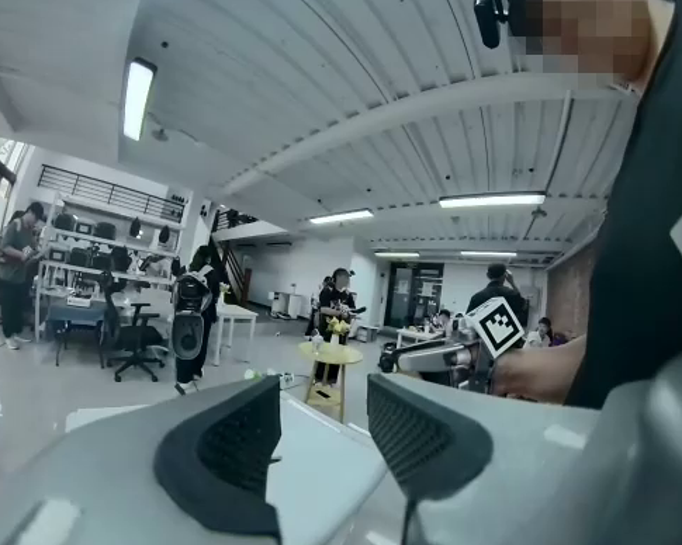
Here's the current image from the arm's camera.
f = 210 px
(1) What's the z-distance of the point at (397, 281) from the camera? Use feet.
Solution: 16.6 feet
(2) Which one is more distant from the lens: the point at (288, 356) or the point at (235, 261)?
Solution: the point at (235, 261)
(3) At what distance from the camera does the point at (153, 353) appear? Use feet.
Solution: 6.5 feet
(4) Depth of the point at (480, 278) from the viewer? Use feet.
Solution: 15.0 feet
